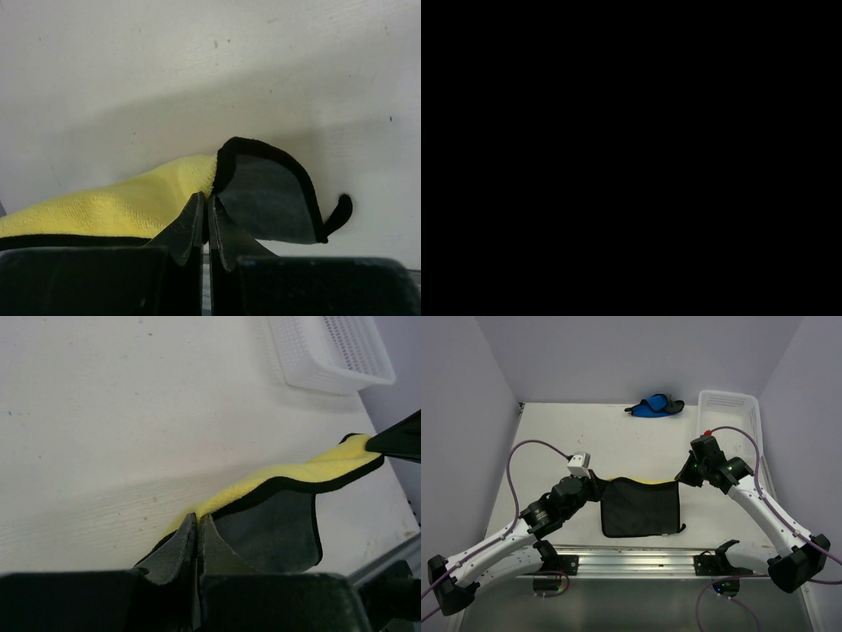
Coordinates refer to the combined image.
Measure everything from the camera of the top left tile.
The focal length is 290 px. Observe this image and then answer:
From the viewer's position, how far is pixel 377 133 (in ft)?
0.871

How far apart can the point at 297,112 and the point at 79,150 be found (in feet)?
1.158

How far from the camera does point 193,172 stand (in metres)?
0.146

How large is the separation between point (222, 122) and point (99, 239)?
196 mm

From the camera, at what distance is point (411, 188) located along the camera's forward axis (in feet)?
0.882

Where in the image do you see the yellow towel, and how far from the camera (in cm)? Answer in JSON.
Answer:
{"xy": [116, 205], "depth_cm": 18.0}

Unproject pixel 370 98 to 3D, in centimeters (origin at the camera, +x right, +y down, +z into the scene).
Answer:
(14.5, -5.4, 25.9)

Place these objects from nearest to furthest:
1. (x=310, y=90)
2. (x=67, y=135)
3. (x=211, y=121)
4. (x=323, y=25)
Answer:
(x=323, y=25) → (x=310, y=90) → (x=211, y=121) → (x=67, y=135)

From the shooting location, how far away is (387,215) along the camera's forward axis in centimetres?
28.7

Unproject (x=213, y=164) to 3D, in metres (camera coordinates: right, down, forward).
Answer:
(0.002, 0.003, 0.144)

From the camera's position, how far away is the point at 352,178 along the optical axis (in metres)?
0.290

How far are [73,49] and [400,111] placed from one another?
15.80 inches

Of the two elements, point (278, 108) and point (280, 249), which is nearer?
point (278, 108)

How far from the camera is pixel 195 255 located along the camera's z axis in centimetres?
7.6

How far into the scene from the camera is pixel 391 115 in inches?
10.07

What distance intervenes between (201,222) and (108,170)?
1.256ft

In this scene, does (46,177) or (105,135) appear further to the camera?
(46,177)

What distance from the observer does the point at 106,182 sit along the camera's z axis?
465 mm
